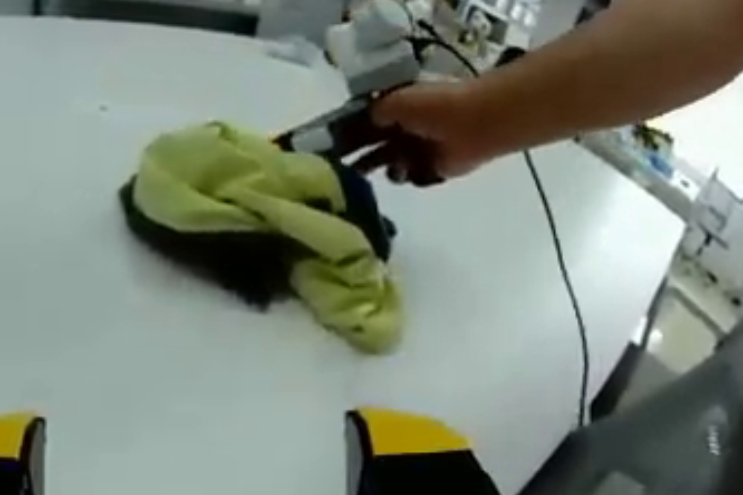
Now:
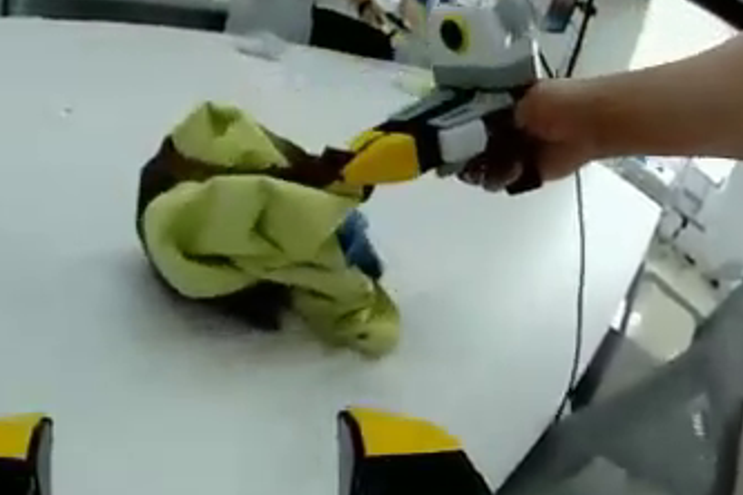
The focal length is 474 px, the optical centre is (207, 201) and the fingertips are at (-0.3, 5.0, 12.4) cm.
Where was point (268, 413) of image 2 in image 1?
[274, 411]
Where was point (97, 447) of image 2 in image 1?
[100, 440]
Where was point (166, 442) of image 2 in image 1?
[169, 435]
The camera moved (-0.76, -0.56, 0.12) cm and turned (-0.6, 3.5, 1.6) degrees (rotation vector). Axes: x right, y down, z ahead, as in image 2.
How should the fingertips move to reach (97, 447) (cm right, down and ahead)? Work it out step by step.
In image 1: (100, 440)
Lens distortion: too large to triangulate
Estimated depth ≈ 22.1 cm
Right of the camera ≈ -5.8 cm
Down from the camera ≈ 13.0 cm
Offset = (right, down, depth) − fingertips = (-5.8, 13.0, 22.1) − (-0.3, 5.0, 12.4) = (-5.5, 8.0, 9.7) cm
Between the fingers? no
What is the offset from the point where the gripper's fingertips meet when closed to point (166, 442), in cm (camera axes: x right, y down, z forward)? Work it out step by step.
In image 1: (169, 435)
Lens distortion: too large to triangulate
Estimated depth ≈ 23.3 cm
Right of the camera ≈ -2.2 cm
Down from the camera ≈ 13.1 cm
Offset = (right, down, depth) − fingertips = (-2.2, 13.1, 23.3) − (-0.3, 5.0, 12.4) = (-1.9, 8.1, 10.9) cm
Between the fingers? no
